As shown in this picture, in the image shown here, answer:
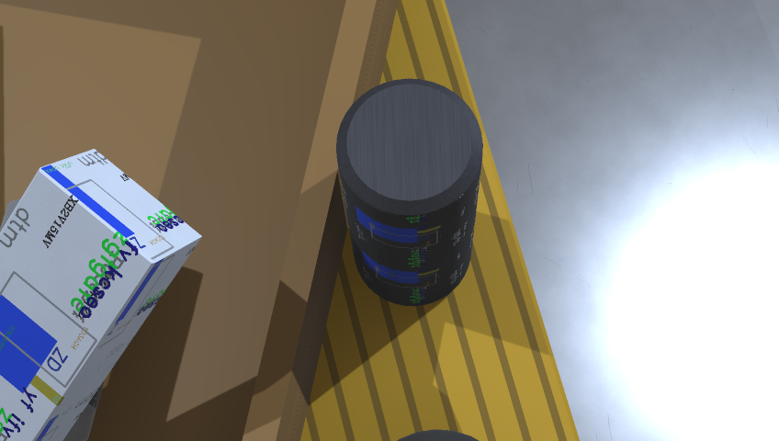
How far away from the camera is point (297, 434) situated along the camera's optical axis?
0.557 metres

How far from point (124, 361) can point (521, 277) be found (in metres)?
0.181

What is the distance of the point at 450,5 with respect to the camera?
144.1 centimetres

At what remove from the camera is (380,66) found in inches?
24.25

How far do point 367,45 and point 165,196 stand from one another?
12.4 cm

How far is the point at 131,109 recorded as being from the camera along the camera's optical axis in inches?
24.44

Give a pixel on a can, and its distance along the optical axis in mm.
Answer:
(411, 188), 465 mm

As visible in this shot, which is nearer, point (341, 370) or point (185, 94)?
point (341, 370)

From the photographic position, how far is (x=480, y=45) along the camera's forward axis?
1425 mm

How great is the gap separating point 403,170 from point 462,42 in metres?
0.978

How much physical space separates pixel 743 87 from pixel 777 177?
0.106 meters

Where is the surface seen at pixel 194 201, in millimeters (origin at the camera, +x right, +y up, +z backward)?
(-90, 9, -605)

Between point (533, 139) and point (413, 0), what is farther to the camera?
point (533, 139)

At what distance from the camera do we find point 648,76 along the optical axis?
1.408 metres

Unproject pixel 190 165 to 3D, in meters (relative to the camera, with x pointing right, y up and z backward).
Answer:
(-0.092, 0.025, -0.611)

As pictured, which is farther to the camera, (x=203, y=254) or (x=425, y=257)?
(x=203, y=254)

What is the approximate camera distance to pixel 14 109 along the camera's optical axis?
62.2 centimetres

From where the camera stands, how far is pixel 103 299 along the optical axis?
0.436 metres
